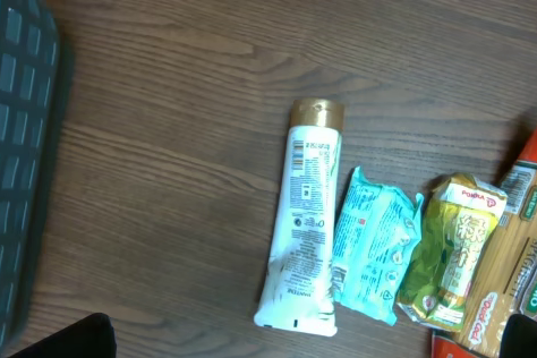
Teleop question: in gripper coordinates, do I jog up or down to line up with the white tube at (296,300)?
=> down
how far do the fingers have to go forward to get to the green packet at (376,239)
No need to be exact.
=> approx. 22 cm
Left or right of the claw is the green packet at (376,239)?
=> right
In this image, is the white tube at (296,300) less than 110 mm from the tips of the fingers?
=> no
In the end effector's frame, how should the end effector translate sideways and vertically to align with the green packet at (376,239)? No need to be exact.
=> right by 7 cm / down by 11 cm
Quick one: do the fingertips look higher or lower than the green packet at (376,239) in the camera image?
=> lower
